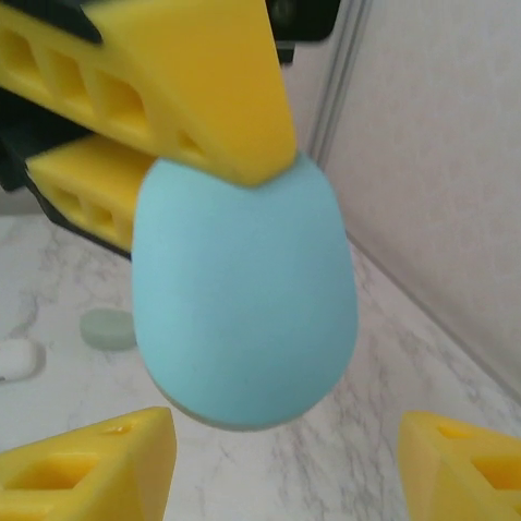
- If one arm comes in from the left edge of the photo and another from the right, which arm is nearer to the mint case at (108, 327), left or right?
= left
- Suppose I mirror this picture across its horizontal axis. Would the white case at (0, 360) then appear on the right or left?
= left
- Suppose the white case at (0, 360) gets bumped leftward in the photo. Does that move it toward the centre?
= no
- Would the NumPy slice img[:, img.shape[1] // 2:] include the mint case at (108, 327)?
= no
